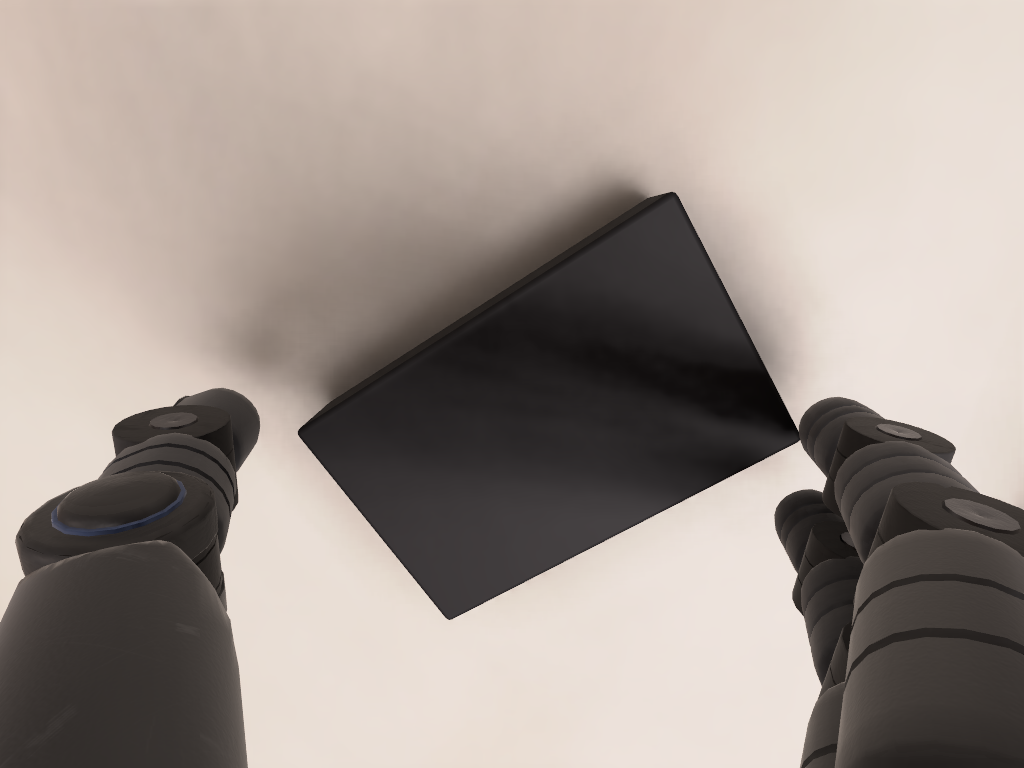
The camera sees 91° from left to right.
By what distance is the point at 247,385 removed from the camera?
0.194 meters

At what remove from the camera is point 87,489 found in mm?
84

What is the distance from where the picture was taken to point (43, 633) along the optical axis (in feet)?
0.198

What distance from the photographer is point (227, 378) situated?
0.193 metres

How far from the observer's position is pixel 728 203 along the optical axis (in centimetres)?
16.9

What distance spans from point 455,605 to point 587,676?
0.089 meters

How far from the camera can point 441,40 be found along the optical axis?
15.8 cm

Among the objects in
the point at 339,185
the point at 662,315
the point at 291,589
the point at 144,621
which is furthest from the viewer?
the point at 291,589

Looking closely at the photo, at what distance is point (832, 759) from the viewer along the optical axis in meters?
0.075

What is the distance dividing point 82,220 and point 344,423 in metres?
0.120

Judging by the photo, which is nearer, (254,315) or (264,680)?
(254,315)

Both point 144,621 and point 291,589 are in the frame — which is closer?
point 144,621

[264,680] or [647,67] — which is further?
[264,680]

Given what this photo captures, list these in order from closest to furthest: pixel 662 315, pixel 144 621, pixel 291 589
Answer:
pixel 144 621
pixel 662 315
pixel 291 589

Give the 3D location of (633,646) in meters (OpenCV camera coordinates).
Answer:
(0.054, 0.117, 0.225)

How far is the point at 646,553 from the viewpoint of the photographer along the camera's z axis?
0.210 metres

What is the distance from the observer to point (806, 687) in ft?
0.750

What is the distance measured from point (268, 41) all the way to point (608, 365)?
0.486 ft

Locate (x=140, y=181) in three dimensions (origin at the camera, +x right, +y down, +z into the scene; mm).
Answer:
(-127, -69, 173)

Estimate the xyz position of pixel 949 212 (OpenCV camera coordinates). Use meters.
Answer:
(0.146, -0.057, 0.168)

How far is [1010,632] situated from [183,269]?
224 mm

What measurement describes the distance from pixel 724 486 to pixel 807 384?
1.95 inches

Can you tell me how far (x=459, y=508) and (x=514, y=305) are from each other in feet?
0.236
